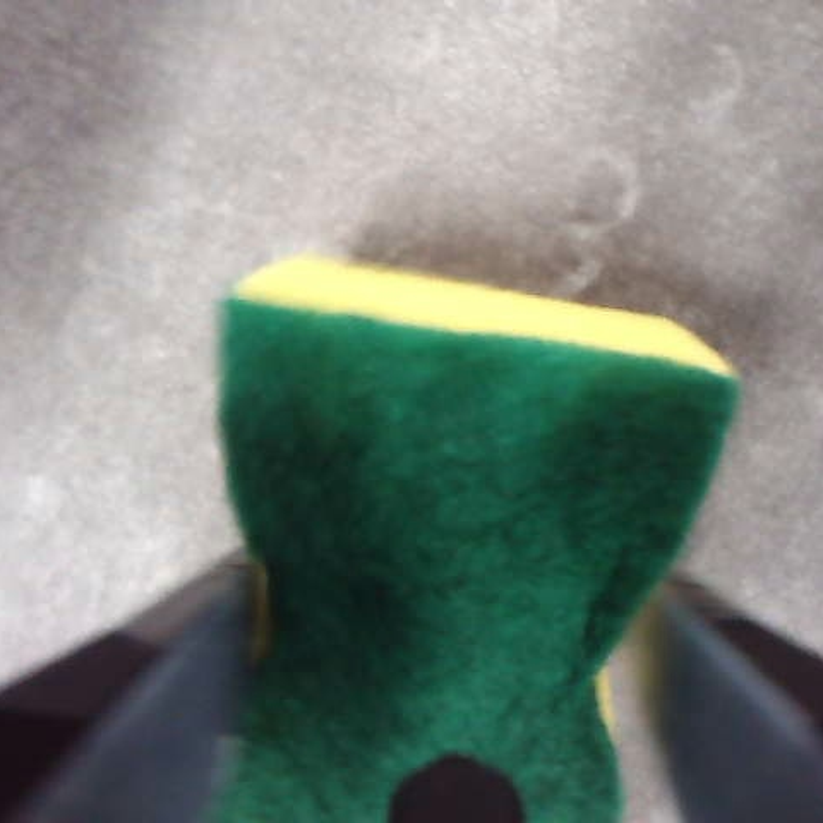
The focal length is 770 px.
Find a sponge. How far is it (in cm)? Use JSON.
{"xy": [470, 467], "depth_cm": 10.3}
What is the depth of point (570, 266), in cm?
12.9
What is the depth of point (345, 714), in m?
0.111
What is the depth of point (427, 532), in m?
0.105
